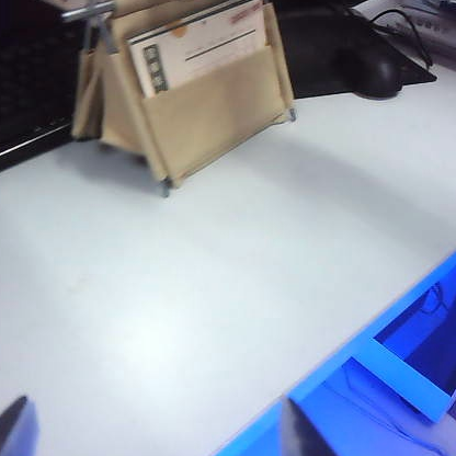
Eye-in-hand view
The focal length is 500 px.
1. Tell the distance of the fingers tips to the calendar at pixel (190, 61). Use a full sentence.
Right now, the calendar at pixel (190, 61) is 34.8 cm from the gripper tips.
